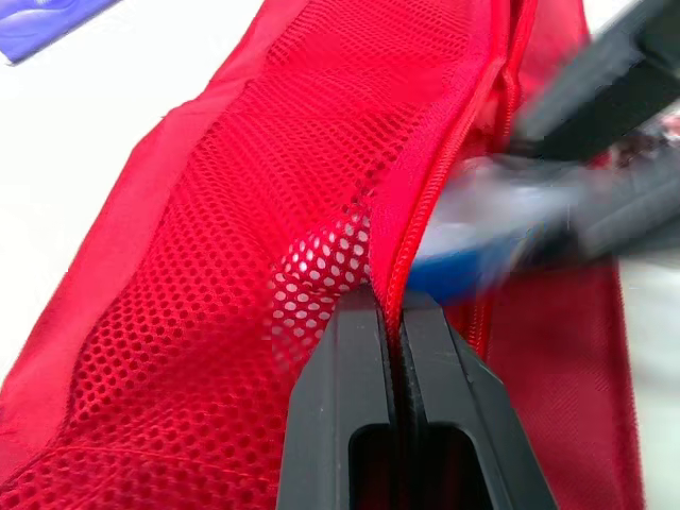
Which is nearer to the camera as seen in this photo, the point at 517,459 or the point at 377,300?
the point at 517,459

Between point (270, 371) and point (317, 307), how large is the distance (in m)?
0.020

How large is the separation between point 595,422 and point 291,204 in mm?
104

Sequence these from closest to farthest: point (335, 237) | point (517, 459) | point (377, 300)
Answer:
1. point (517, 459)
2. point (377, 300)
3. point (335, 237)

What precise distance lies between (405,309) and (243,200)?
80 mm

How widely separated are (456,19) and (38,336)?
7.59 inches

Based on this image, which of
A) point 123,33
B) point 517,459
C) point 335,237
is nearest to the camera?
point 517,459

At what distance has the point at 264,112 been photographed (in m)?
0.165

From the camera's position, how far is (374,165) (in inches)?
5.10

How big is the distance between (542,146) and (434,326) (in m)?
0.068

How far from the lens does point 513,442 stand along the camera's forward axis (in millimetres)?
55

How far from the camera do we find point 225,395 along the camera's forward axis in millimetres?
101

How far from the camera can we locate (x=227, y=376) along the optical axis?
103mm

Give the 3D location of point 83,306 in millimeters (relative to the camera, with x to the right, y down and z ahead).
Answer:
(-86, 17, 137)

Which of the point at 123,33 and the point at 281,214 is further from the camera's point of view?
the point at 123,33

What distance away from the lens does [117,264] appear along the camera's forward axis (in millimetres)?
147

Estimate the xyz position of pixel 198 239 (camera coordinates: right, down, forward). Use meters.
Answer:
(-0.045, -0.005, 0.130)

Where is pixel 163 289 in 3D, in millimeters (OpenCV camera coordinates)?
(-53, 10, 122)

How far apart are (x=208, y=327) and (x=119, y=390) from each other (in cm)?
2.8

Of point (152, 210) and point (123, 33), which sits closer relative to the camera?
point (152, 210)

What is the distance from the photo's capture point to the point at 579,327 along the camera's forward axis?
12.0 cm

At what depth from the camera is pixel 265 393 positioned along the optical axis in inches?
3.84

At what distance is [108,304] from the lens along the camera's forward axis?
0.129 m
